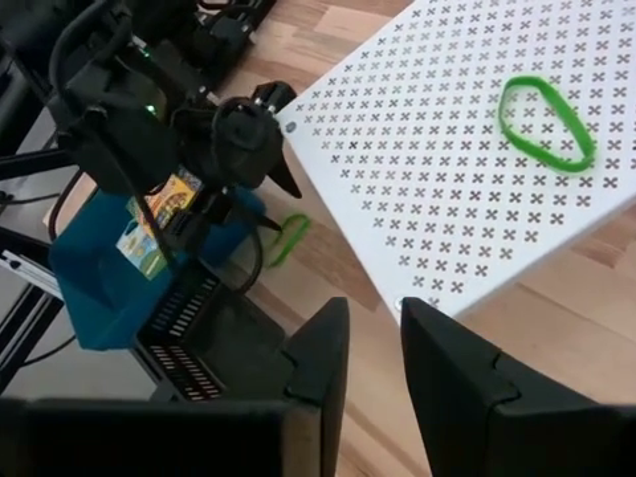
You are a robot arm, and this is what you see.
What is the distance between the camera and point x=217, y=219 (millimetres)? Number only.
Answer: 393
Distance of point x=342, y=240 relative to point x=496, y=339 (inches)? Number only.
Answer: 7.0
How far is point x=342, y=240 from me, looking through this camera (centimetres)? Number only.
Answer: 44.9
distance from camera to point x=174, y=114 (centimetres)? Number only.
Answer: 34.1
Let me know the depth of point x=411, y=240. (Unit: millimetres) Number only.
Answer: 259
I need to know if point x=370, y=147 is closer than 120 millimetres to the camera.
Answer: No.
